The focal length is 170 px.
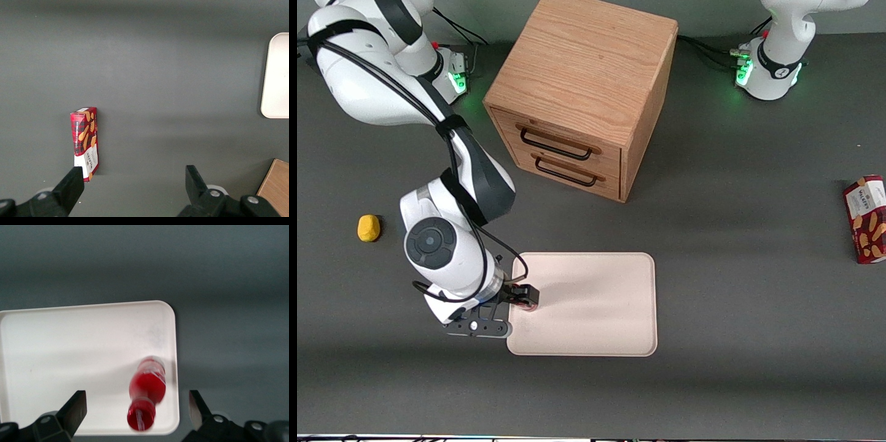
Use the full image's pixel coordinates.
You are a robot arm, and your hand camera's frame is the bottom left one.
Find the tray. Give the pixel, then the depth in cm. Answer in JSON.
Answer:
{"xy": [68, 360], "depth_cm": 36.1}

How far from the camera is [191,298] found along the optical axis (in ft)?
1.10

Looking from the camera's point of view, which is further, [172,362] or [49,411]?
[49,411]

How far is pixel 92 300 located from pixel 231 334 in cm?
28.2

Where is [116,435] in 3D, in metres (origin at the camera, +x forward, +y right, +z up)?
(0.365, -0.064, -0.215)

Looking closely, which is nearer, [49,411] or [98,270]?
[98,270]

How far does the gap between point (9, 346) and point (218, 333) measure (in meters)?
0.43

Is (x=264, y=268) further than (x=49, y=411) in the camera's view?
No

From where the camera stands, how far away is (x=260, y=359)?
0.33 meters

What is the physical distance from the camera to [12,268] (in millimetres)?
355

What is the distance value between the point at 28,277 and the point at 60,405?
0.905ft

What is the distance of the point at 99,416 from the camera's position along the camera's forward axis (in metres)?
0.36

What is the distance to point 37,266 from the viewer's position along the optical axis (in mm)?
352

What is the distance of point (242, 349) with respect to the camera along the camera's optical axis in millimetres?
335

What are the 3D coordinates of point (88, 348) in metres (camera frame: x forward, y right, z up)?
(0.356, -0.119, -0.030)

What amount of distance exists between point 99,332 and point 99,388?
11.7 cm

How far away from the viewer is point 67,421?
108mm

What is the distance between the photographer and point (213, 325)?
1.103 feet
